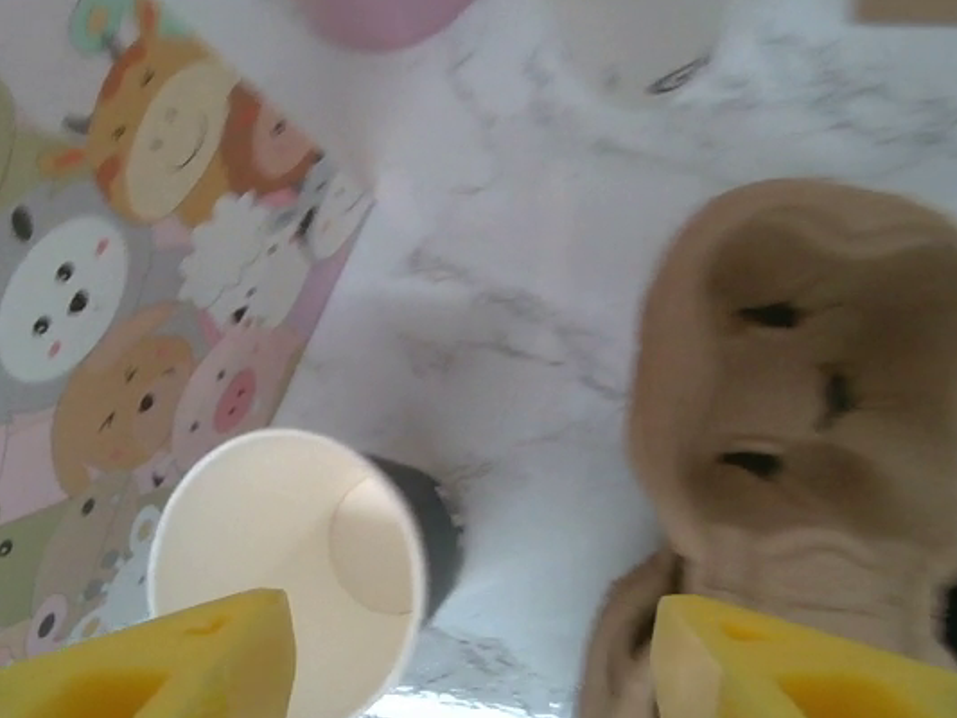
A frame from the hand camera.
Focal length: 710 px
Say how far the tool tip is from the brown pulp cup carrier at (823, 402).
17.6 centimeters in a straight line.
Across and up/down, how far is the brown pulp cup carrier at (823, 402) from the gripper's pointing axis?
Move the gripper 11.2 centimeters to the right and 4.0 centimeters down.
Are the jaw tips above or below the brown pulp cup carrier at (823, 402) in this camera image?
The jaw tips appear below the brown pulp cup carrier at (823, 402) in the camera image.
